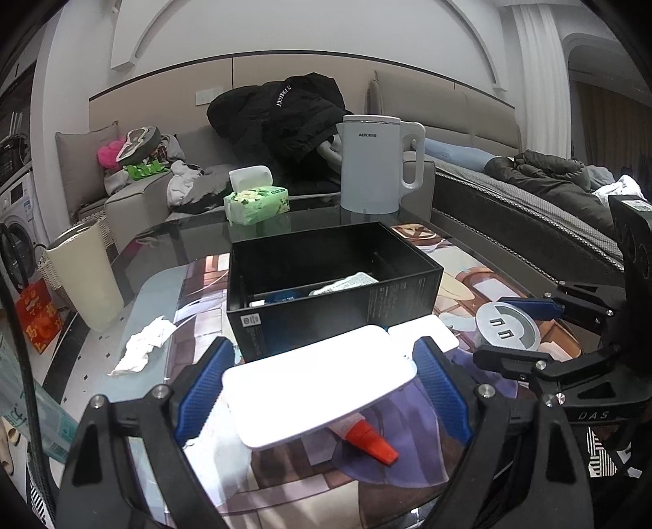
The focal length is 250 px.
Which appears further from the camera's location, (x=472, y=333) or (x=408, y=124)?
(x=408, y=124)

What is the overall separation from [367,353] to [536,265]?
97.1cm

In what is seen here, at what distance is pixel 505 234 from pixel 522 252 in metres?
0.110

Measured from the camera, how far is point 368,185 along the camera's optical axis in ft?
1.714

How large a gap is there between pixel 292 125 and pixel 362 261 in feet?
2.759

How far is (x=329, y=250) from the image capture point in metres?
0.291

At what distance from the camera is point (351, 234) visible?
0.290 metres

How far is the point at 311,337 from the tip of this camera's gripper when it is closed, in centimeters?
6.5

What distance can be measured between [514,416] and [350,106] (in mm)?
1751

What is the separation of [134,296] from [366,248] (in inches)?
13.39

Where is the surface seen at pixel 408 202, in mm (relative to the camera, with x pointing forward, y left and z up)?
(1015, -364, 296)

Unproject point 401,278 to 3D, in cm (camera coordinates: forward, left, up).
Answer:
(18.8, -6.0, -0.6)

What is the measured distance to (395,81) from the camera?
50.30 inches

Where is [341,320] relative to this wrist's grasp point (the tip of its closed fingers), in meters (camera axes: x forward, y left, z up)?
(0.062, -0.014, -0.004)

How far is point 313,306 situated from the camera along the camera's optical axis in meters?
0.177

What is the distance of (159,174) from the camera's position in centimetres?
90.2

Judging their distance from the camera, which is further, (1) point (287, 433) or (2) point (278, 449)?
(2) point (278, 449)

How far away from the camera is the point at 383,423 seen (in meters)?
0.155

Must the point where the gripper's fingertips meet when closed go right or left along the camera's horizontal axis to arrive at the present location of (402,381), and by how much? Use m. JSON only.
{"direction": "right", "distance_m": 0.035}

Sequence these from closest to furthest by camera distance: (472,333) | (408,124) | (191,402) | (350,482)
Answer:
(191,402)
(350,482)
(472,333)
(408,124)

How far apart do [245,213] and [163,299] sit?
0.249 meters

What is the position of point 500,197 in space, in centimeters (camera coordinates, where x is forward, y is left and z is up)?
(79.0, -70.3, 29.1)

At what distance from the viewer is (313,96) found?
0.994 meters

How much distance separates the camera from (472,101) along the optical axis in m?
1.483

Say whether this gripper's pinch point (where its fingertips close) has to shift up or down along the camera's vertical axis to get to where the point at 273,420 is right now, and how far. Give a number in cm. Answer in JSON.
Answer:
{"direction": "down", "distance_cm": 2.2}

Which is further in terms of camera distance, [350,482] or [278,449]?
[278,449]

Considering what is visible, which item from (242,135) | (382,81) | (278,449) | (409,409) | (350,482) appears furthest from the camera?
(382,81)
